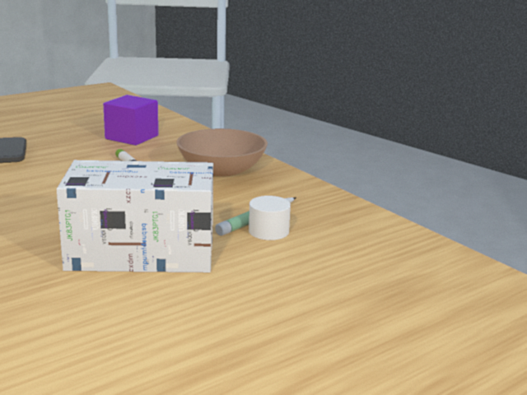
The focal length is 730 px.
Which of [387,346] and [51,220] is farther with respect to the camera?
[51,220]

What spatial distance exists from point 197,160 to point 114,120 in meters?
0.17

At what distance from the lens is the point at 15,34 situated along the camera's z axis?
143.92 inches

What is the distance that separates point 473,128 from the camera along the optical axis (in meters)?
3.00

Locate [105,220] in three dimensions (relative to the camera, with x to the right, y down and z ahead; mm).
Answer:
(-126, 18, 582)

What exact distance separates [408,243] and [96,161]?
29.0 centimetres

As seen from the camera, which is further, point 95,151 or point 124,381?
point 95,151

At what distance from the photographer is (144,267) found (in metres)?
0.60

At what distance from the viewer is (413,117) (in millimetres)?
3188

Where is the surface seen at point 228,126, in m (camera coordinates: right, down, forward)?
(-0.165, -0.336, 3.431)

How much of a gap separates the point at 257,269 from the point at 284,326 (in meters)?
0.09

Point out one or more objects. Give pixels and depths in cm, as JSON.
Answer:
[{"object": "cube", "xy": [131, 119], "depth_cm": 88.9}, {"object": "box", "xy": [137, 216], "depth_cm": 58.2}]

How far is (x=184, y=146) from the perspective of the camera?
0.83 metres

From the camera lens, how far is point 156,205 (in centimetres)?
57.9

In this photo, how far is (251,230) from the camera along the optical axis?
0.67 meters

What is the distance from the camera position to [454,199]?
268.0cm

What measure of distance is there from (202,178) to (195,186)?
0.057ft

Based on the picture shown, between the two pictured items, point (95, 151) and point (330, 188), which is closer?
point (330, 188)
